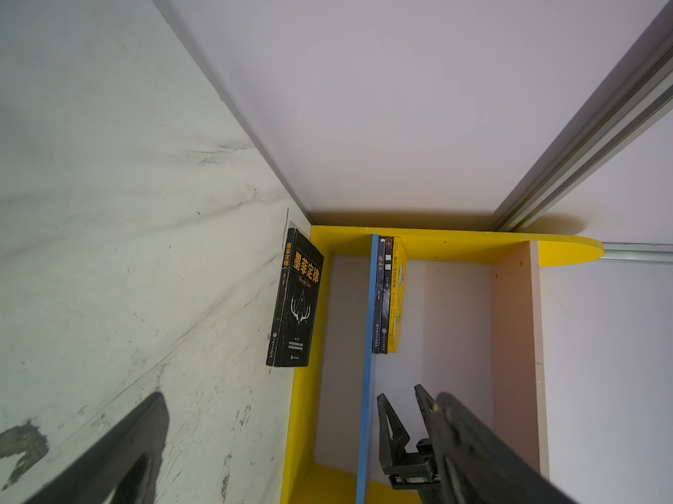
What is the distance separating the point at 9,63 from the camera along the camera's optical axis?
11.5cm

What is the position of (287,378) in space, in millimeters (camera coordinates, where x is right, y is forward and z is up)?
(-92, 515, -216)

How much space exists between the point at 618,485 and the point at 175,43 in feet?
3.175

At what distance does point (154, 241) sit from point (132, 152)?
0.200 feet

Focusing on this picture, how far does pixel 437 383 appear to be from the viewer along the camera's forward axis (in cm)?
69.1

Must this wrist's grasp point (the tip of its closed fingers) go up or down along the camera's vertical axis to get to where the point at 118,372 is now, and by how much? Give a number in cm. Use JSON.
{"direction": "down", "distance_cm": 2.8}

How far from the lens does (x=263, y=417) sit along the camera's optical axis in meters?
0.419

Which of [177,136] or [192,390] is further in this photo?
[192,390]

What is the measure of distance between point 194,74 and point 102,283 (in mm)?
181

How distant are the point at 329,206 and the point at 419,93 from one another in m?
0.328

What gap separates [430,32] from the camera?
24.9 cm

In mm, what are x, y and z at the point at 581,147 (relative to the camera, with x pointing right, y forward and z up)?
(266, 346, 108)

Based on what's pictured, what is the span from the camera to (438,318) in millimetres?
717

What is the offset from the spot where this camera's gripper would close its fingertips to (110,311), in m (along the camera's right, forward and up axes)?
(-0.137, 0.077, 0.013)

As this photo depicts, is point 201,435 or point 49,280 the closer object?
point 49,280

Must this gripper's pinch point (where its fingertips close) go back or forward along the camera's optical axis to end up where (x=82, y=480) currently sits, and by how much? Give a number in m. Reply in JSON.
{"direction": "back", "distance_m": 0.039}

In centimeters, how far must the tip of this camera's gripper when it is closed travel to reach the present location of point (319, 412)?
71.2

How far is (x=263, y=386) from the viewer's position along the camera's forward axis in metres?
0.413

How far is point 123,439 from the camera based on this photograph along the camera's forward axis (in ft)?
0.218

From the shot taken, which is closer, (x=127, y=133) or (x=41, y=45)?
(x=41, y=45)

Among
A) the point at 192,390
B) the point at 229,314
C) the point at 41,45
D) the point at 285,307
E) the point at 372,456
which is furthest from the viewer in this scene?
the point at 372,456

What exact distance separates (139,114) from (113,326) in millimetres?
138

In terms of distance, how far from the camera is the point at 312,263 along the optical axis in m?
0.558

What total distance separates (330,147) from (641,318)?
2.392ft

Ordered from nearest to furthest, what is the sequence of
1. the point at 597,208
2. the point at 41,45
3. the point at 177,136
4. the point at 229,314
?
the point at 41,45
the point at 177,136
the point at 229,314
the point at 597,208

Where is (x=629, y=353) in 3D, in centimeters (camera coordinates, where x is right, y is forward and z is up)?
(58.8, 65.7, -19.2)

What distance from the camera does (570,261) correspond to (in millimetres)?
593
